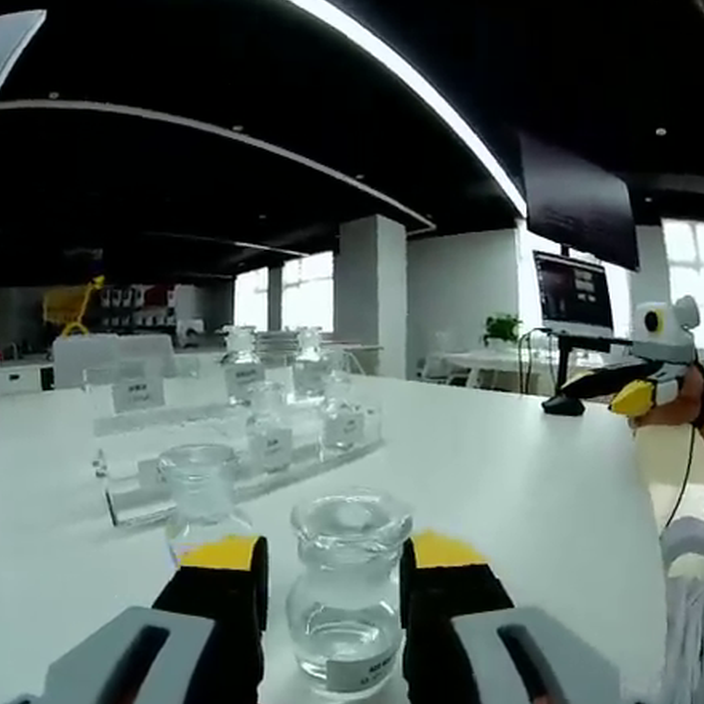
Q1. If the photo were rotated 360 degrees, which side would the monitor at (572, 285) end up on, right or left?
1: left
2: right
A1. 2: right

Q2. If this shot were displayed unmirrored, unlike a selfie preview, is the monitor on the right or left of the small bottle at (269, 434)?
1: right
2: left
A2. 1: right

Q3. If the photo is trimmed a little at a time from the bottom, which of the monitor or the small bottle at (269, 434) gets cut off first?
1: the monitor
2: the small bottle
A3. 2: the small bottle

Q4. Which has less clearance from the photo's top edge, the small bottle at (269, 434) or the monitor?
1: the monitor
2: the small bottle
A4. 1: the monitor

